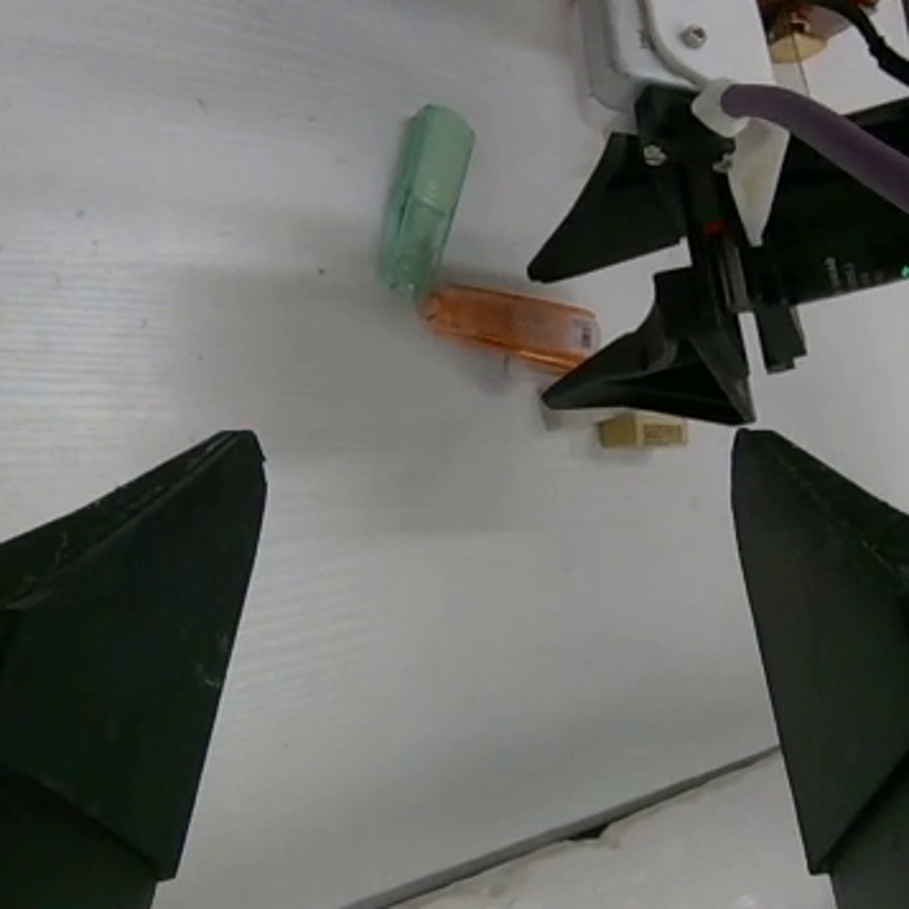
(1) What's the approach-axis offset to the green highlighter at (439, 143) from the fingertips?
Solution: approximately 0.236 m
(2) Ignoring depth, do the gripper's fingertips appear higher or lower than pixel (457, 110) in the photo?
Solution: lower
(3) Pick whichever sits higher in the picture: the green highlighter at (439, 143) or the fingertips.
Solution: the green highlighter at (439, 143)
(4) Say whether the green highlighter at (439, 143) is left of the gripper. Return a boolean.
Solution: true
